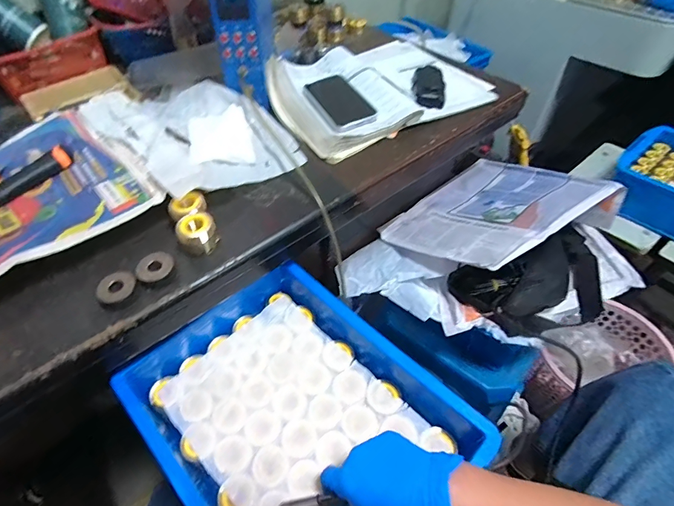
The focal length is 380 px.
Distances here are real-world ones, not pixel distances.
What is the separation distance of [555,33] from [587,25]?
0.292 feet

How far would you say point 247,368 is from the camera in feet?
1.582

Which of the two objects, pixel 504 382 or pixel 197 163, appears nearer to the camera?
pixel 197 163

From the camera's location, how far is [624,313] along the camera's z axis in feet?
3.209

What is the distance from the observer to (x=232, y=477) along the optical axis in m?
0.399

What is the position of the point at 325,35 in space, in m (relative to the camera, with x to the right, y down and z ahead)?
(-0.027, -0.446, 0.788)

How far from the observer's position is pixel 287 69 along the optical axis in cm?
68.9

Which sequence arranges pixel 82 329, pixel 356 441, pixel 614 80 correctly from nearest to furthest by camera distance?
pixel 82 329 → pixel 356 441 → pixel 614 80

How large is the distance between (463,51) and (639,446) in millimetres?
947

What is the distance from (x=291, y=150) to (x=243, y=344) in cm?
27.8

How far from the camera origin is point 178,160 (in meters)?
0.479

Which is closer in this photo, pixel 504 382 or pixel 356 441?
pixel 356 441

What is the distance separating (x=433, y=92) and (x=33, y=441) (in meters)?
0.892

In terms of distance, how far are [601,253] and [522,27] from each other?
0.782 m

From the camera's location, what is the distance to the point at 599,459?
0.484 metres

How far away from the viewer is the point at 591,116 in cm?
139.8

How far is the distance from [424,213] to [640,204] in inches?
19.71

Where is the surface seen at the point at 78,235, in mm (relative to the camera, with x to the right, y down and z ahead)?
(-293, -20, 412)

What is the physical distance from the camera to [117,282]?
1.288 feet

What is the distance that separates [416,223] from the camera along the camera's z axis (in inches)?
29.15

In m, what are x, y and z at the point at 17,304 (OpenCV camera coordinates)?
(-0.351, 0.056, 0.394)

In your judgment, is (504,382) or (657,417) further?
(504,382)

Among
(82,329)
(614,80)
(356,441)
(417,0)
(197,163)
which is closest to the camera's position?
(82,329)
